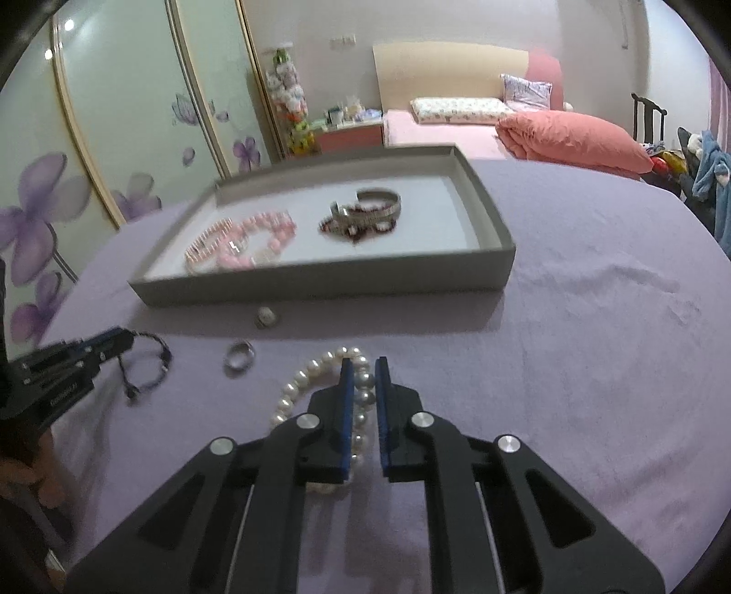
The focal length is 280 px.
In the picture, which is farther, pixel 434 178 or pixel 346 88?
pixel 346 88

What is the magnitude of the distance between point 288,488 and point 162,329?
0.714 feet

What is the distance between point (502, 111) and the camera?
1301 millimetres

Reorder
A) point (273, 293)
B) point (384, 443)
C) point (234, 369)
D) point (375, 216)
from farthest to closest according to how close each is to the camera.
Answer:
point (375, 216), point (273, 293), point (234, 369), point (384, 443)

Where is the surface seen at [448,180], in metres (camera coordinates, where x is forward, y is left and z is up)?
(0.283, -0.094, 0.131)

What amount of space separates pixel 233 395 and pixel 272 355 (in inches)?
1.42

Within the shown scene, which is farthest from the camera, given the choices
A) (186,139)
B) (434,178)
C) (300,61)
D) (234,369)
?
(300,61)

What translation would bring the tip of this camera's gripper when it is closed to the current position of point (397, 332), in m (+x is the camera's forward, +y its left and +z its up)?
(0.035, -0.018, 0.017)

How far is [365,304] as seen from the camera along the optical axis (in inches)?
7.16

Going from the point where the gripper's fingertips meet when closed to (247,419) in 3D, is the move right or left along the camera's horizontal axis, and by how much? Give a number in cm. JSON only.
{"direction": "left", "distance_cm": 6.7}

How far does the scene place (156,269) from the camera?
24.1 cm

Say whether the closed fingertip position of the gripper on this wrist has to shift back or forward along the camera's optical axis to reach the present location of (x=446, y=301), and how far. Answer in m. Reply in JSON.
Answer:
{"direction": "forward", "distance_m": 0.044}

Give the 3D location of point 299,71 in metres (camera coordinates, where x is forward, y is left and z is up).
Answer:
(1.547, 0.485, 1.693)

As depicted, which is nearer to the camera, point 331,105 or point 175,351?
point 175,351

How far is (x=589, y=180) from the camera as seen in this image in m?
0.272

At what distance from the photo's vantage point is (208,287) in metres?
0.189

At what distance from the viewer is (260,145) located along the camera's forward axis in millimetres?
1721

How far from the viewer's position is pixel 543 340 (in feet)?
0.463

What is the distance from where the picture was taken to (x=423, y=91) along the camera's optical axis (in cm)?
158.4

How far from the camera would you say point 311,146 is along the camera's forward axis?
72.08 inches

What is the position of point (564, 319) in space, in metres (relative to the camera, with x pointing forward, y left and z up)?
(0.147, -0.128, -0.014)

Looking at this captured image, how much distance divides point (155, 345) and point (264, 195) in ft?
0.755

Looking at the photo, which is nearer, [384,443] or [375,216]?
[384,443]

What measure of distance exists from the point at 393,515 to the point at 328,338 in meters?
0.107

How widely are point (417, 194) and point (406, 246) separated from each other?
0.285ft

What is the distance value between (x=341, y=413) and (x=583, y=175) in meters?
0.435

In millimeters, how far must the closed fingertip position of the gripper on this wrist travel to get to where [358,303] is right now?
65
